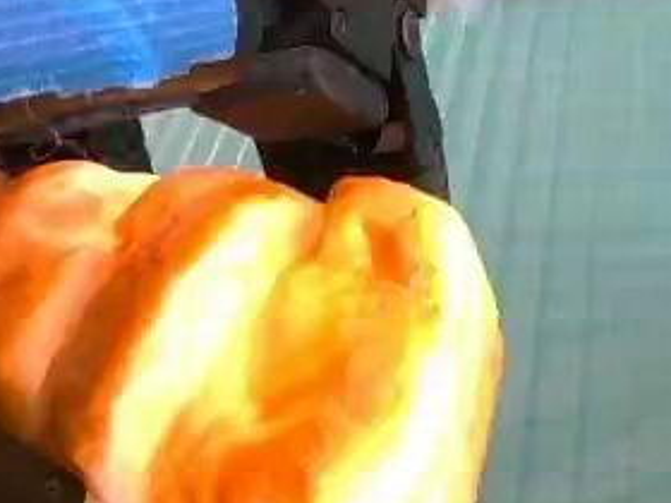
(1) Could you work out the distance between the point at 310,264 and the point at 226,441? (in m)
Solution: Approximately 0.025 meters
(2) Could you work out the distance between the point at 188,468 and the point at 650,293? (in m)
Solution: Approximately 0.144 meters
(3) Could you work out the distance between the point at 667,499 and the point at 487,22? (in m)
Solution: Approximately 0.178 meters
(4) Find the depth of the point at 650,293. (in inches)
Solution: Approximately 8.7 inches
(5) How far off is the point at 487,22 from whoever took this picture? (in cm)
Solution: Approximately 31.4 centimeters
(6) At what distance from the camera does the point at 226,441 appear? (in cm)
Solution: Approximately 10.6 centimeters
